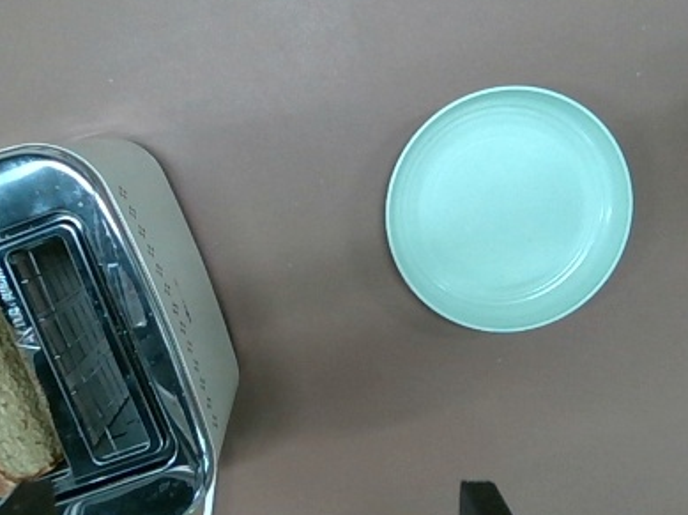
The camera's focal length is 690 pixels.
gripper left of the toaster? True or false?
False
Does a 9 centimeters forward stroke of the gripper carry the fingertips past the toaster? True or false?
False
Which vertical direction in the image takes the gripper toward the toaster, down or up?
Up
